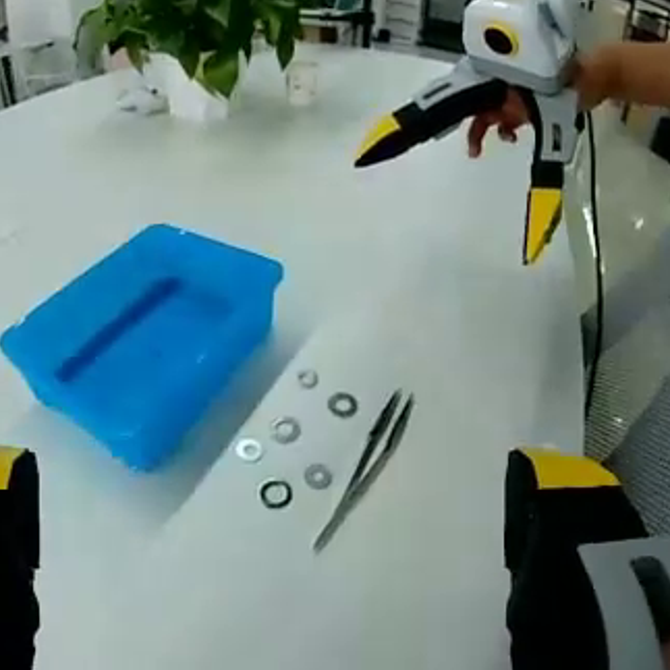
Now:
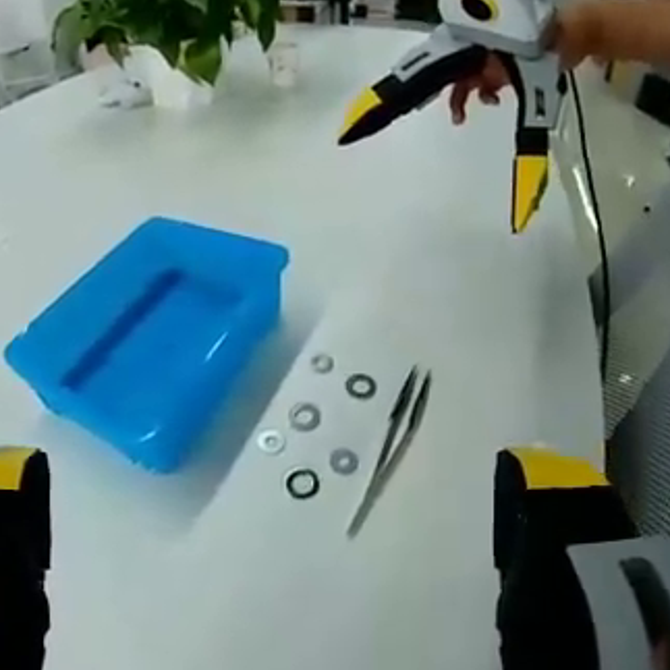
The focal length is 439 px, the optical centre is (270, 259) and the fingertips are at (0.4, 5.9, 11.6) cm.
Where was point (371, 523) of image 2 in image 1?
[340, 538]
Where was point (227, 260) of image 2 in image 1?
[223, 271]
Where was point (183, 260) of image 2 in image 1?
[182, 268]
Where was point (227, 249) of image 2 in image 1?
[224, 261]
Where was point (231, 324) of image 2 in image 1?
[221, 334]
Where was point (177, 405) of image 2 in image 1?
[163, 407]
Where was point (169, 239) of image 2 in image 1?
[169, 246]
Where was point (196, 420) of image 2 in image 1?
[180, 423]
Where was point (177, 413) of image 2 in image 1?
[162, 415]
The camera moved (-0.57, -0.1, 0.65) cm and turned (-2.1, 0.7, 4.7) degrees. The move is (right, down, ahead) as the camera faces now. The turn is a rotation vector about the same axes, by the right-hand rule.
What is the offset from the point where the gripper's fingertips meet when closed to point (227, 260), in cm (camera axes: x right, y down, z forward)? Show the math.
In image 1: (223, 271)
Lens distortion: small
Corrected for the turn = (223, 271) rotated by (2.1, -0.7, -4.7) degrees = (218, 259)
Disparity in x = 218 - 227 = -9 px, too small to triangulate
Depth: about 32.4 cm
Right of the camera = (x - centre x) * depth / focal length = (227 - 270) * 32.4 / 439 = -3.2 cm
Down from the camera = (y - centre y) * depth / focal length = (260 - 259) * 32.4 / 439 = 0.1 cm
Offset = (right, down, depth) - fingertips = (-3.2, 0.1, 32.4) - (0.4, 5.9, 11.6) = (-3.6, -5.8, 20.8) cm
Is that point where the fingertips would close? no
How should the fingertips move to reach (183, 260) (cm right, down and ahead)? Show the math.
In image 1: (182, 268)
Lens distortion: small
Corrected for the turn = (182, 268) rotated by (2.1, -0.7, -4.7) degrees = (177, 259)
Disparity in x = 177 - 183 = -6 px, too small to triangulate
Depth: about 34.7 cm
Right of the camera = (x - centre x) * depth / focal length = (183 - 270) * 34.7 / 439 = -6.9 cm
Down from the camera = (y - centre y) * depth / focal length = (260 - 259) * 34.7 / 439 = 0.1 cm
Offset = (right, down, depth) - fingertips = (-6.9, 0.1, 34.7) - (0.4, 5.9, 11.6) = (-7.3, -5.8, 23.1) cm
Is that point where the fingertips would close? no
